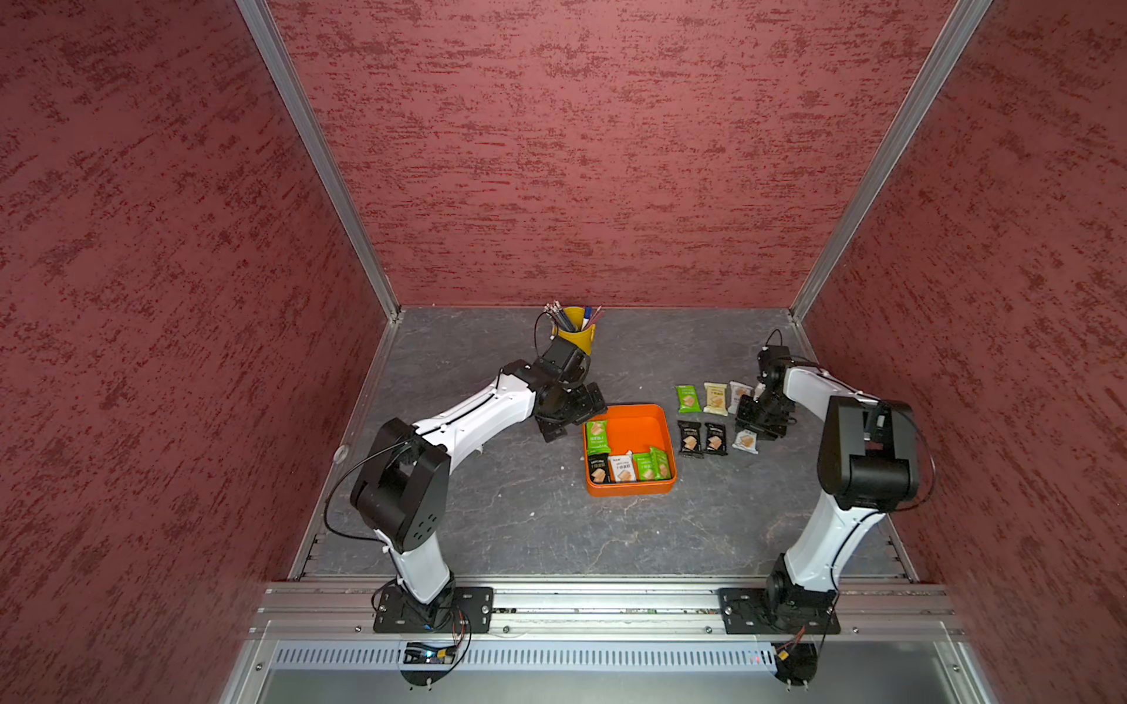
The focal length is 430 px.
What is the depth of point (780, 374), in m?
0.751
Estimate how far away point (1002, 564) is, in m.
0.674
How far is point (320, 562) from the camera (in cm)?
80.7
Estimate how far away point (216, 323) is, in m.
0.663
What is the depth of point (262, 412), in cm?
75.9
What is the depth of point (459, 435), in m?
0.508
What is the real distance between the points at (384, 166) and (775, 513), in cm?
112.1
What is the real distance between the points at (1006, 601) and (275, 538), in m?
1.245
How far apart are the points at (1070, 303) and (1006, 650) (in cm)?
54.4
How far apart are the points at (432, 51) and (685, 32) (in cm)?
45.2
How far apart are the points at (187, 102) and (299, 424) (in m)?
0.566
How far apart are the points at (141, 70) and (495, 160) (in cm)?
54.1
